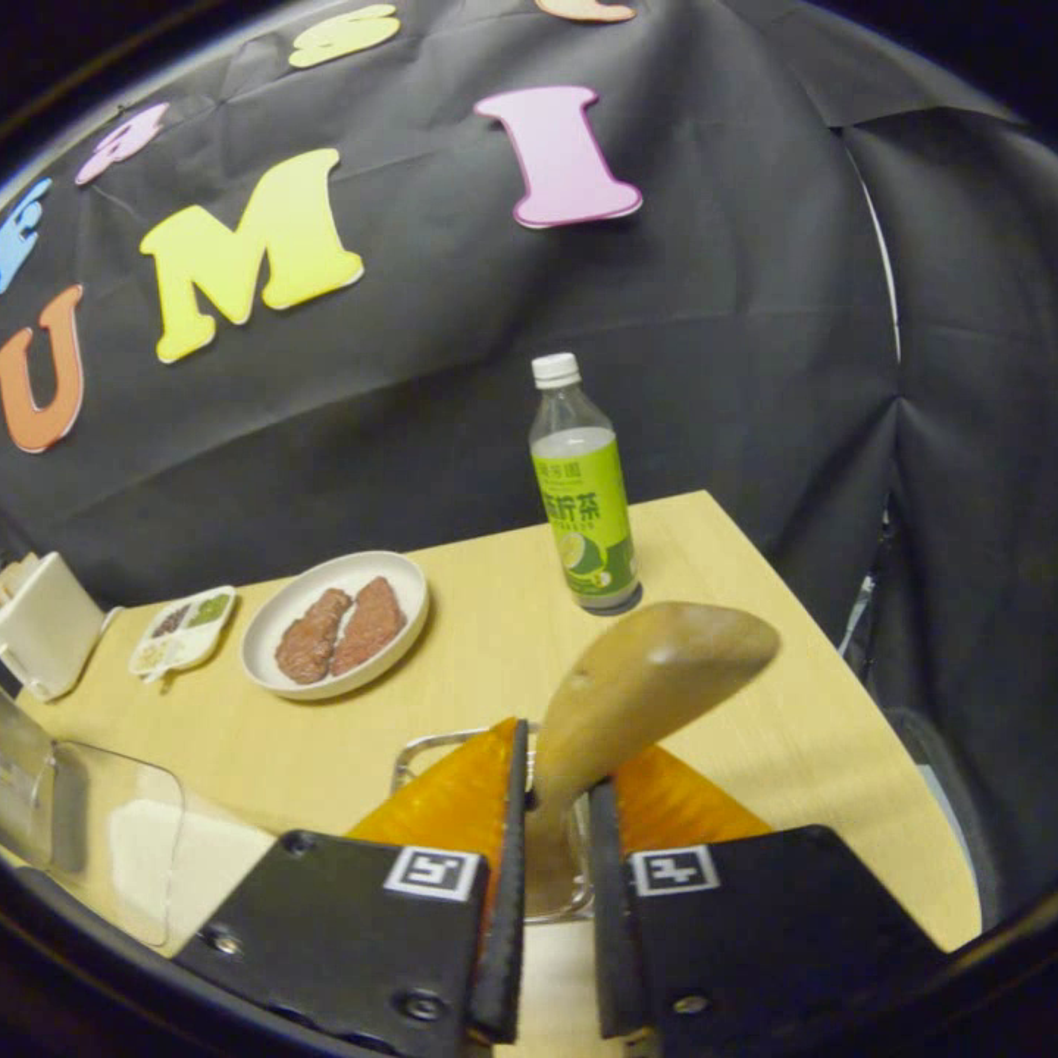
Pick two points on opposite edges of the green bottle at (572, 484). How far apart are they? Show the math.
Physical size ≈ 5.7 cm
Opposite edges: (542, 491), (621, 475)
Size in the image = √((621 − 542)² + (491 − 475)²) = 81 px
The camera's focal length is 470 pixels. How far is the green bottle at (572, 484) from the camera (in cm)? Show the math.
Depth = focal length × physical size ÷ size in the image = 470 × 5.7 ÷ 81 = 33.1 cm
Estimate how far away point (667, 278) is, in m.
0.52
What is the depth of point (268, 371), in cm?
52.6
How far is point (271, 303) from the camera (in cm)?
48.3
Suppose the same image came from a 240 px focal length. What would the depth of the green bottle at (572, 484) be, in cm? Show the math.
Depth = focal length × physical size ÷ size in the image = 240 × 5.7 ÷ 81 = 16.9 cm
